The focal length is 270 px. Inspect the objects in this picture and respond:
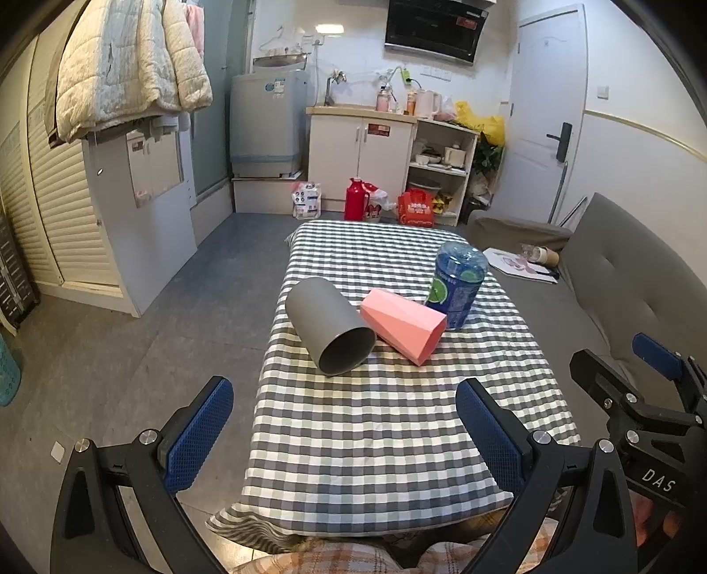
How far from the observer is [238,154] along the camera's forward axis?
164.7cm

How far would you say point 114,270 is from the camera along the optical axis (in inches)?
32.85

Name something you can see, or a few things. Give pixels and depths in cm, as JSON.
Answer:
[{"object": "grey cup", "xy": [330, 327], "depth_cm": 26.5}, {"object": "checked tablecloth", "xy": [374, 433], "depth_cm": 24.6}, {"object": "pink faceted cup", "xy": [402, 318], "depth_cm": 30.1}]

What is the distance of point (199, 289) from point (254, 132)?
1.17 m

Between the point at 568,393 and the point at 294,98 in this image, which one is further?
the point at 294,98

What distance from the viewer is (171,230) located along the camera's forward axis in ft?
3.83

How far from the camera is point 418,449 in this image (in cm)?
23.4

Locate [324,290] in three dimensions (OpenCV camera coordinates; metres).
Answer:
(-0.022, -0.013, 0.307)

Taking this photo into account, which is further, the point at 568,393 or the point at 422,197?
the point at 422,197

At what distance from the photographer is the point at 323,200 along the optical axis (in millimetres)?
1943

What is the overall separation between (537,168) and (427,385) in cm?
180.9

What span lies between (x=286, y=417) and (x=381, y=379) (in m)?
0.11

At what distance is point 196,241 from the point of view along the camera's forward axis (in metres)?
1.48

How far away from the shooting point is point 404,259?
508mm

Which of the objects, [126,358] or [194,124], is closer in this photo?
[126,358]

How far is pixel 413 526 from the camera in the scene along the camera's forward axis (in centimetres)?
17.3

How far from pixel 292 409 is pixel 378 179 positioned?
73.42 inches

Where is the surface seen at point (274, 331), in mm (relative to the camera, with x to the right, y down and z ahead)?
(-90, 38, 342)
